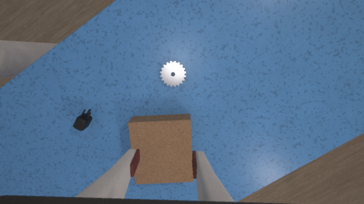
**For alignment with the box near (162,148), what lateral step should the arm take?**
Best guess: 3 cm to the left.

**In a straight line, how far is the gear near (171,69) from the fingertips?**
29 cm.

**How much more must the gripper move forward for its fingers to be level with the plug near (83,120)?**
About 26 cm, forward only.

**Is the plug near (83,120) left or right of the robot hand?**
My answer: left.

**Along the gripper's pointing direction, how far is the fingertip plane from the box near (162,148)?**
I'd say 25 cm.

